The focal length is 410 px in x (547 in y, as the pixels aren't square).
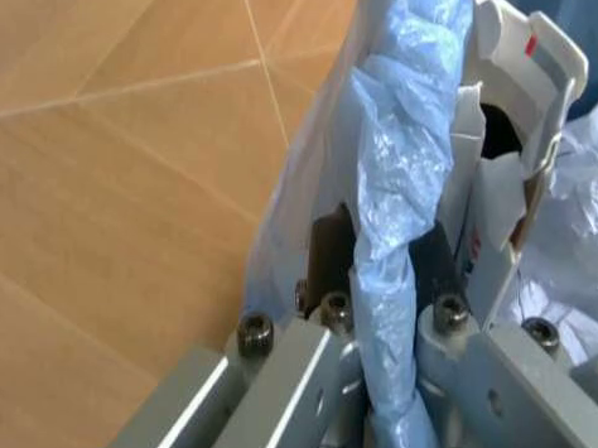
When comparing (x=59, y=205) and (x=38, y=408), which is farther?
(x=59, y=205)

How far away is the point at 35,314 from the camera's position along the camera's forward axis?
36.2cm

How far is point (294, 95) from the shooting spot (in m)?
0.478

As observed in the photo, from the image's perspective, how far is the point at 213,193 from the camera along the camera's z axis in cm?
42.1

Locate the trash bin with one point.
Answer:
(386,284)

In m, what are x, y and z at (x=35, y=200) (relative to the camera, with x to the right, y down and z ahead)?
(-0.241, -0.017, 0.398)

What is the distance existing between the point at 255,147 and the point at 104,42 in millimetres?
194

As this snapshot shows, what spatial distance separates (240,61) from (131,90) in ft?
0.396

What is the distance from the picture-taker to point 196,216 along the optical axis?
411 millimetres

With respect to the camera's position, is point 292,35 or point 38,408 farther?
point 292,35

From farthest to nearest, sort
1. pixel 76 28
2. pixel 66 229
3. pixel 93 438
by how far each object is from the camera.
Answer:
pixel 76 28 → pixel 66 229 → pixel 93 438

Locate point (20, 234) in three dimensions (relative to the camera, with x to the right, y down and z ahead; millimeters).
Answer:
(-245, 6, 385)

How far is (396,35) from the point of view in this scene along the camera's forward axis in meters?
0.100

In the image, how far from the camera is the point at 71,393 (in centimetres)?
34.4

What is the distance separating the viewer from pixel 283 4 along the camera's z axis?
52.6 centimetres

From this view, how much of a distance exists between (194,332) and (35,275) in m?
0.140

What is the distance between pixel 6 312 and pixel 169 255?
129 millimetres

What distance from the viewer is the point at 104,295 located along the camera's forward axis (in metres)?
0.373
